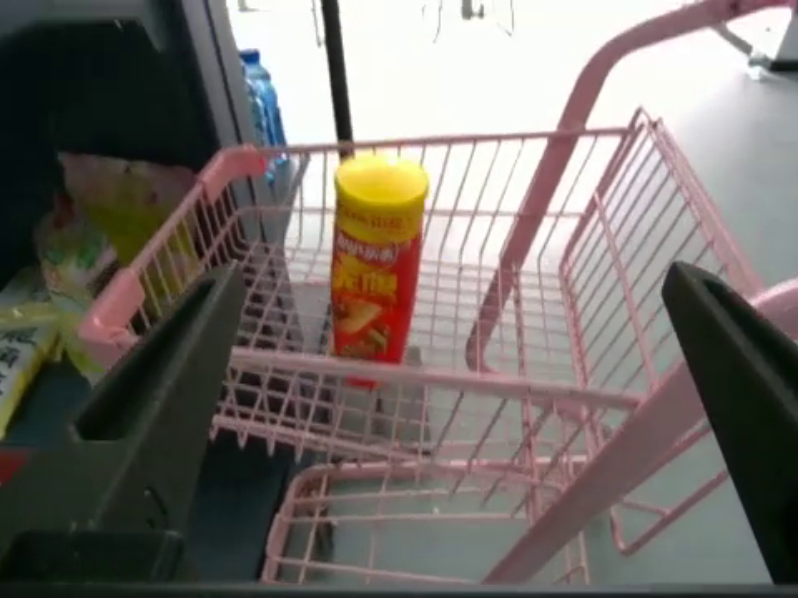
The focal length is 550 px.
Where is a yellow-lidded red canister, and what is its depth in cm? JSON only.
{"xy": [383, 183], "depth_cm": 36.8}
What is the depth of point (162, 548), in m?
0.063
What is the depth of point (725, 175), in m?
1.849
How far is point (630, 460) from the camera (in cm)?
29.2
